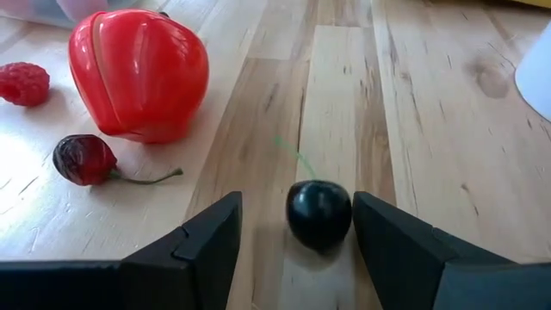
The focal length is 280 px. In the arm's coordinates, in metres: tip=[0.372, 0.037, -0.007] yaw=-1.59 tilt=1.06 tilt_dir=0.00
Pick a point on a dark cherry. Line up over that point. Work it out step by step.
Dark cherry: at (318, 198)
Spot straight below the gripper: (303, 205)
Error right in the picture ≈ 0.005 m
Error up in the picture ≈ -0.004 m
Picture right, in the arm's axes = (cos(yaw), sin(yaw)) = (cos(-1.59), sin(-1.59)) = (-0.019, -1.000)
Picture up, in the arm's axes = (-sin(yaw), cos(yaw)) = (1.000, -0.019)
Move = error right × picture right + error up × picture up = 0.005 × (-0.019, -1.000) + (-0.004) × (1.000, -0.019) = (-0.004, -0.005) m
Target = tip + move = (0.372, 0.037) + (-0.004, -0.005) = (0.368, 0.032) m
Length of the move = √((-0.004)² + (-0.005)²) = 0.006 m
Lined up before the move (within 0.02 m)? 0.006 < 0.02, so yes
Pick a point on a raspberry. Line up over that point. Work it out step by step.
Raspberry: at (23, 77)
Spot straight below the gripper: (303, 205)
Error right in the picture ≈ -0.152 m
Error up in the picture ≈ 0.077 m
Picture right, in the arm's axes = (cos(yaw), sin(yaw)) = (cos(-1.59), sin(-1.59)) = (-0.019, -1.000)
Picture up, in the arm's axes = (-sin(yaw), cos(yaw)) = (1.000, -0.019)
Move = error right × picture right + error up × picture up = -0.152 × (-0.019, -1.000) + 0.077 × (1.000, -0.019) = (0.080, 0.151) m
Target = tip + move = (0.372, 0.037) + (0.080, 0.151) = (0.452, 0.188) m
Length of the move = √(0.080² + 0.151²) = 0.171 m
Lined up before the move (within 0.02 m)? 0.171 ≥ 0.02, so no
